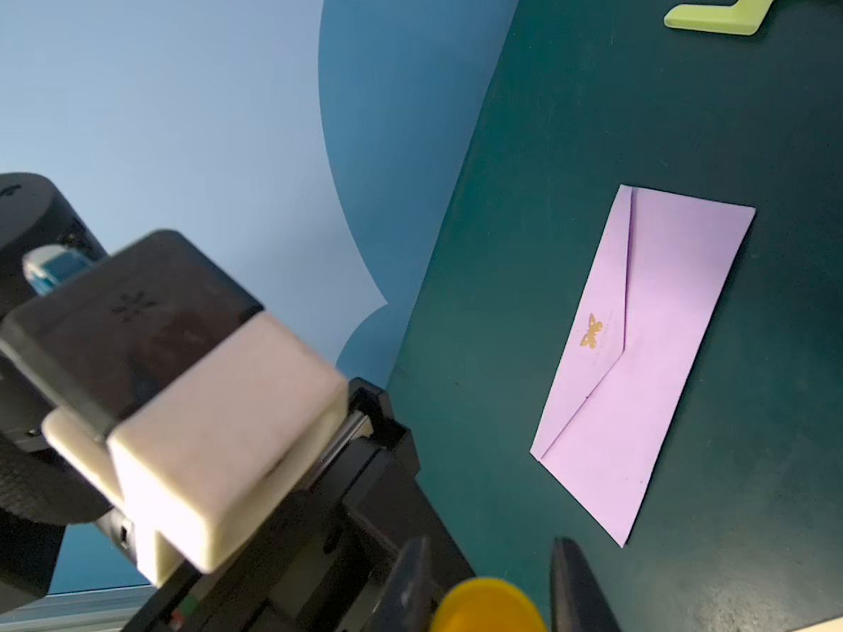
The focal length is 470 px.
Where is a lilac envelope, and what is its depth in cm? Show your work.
Location: (670, 241)
Endpoints: (572, 494), (688, 196)
Size in the image = √((688 − 572)² + (494 − 196)²) = 320 px
Real size ≈ 22.0 cm
Depth = focal length × real size / size in the image = 470 × 22.0 / 320 = 32.3 cm
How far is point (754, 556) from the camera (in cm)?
25.6
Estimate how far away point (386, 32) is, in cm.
53.2
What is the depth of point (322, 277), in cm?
59.8
